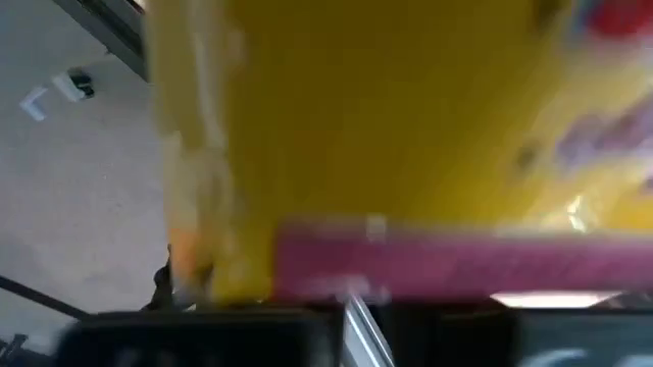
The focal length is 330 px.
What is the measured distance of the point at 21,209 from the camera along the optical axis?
1089 millimetres

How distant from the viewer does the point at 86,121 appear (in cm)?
93.8

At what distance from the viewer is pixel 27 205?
108.1 cm

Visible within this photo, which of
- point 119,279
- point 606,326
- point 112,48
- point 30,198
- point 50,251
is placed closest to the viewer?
point 606,326

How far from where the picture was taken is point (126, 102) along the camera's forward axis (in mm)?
918

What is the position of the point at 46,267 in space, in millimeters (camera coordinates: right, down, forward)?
(-1098, 320, 1266)

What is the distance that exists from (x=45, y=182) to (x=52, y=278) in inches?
19.98

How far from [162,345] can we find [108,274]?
158.6 centimetres

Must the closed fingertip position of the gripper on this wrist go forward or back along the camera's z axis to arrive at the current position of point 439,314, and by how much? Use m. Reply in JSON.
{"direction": "back", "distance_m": 0.052}

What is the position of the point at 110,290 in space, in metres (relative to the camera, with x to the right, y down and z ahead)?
(-0.919, 0.440, 1.371)

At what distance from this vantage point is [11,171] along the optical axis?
39.51 inches

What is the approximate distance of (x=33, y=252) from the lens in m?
1.210

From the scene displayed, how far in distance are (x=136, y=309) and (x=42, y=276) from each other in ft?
1.216

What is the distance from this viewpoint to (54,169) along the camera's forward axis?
1016 millimetres

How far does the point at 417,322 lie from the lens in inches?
2.57

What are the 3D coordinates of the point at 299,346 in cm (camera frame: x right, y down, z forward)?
(-0.3, 1.7, 3.6)

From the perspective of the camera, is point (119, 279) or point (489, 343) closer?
point (489, 343)

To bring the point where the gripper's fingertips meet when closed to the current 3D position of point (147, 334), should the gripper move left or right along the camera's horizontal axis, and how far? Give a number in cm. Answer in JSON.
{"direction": "left", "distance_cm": 3.0}

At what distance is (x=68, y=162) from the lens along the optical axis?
1007mm

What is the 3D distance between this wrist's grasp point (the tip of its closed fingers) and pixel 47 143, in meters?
1.207

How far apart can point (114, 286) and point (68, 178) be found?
54.9 cm

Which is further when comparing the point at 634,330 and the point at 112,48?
the point at 112,48

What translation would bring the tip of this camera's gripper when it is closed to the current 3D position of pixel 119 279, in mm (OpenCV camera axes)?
(-869, 369, 1228)

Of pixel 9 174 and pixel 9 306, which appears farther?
pixel 9 306

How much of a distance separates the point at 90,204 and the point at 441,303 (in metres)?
1.337

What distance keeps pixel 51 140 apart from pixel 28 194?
24.8 cm

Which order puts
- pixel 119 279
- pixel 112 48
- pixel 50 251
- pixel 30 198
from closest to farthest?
pixel 112 48, pixel 30 198, pixel 50 251, pixel 119 279
